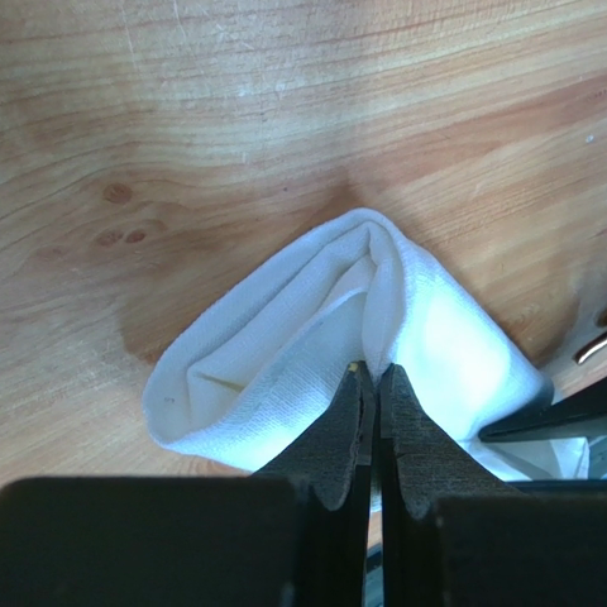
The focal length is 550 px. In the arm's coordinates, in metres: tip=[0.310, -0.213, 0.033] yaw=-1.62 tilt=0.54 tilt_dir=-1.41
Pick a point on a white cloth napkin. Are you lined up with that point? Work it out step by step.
White cloth napkin: pixel (352, 297)
Going straight down, the gripper lands at: (327, 307)
Gap right in the image ≈ 0.001 m
Gap up in the image ≈ 0.016 m
Image right, in the arm's axes = (cos(yaw), sin(yaw)) = (cos(-1.62), sin(-1.62)) = (-0.049, -0.999)
Image up, in the arm's axes = (-sin(yaw), cos(yaw)) = (0.999, -0.049)
Move = gap right × image right + gap up × image up = 0.001 × (-0.049, -0.999) + 0.016 × (0.999, -0.049) = (0.016, -0.002) m
New position = tip + move = (0.310, -0.213) + (0.016, -0.002) = (0.326, -0.215) m
Distance to move = √(0.016² + (-0.002)²) = 0.016 m
Lined up (within 0.02 m)? 0.016 < 0.02, so yes
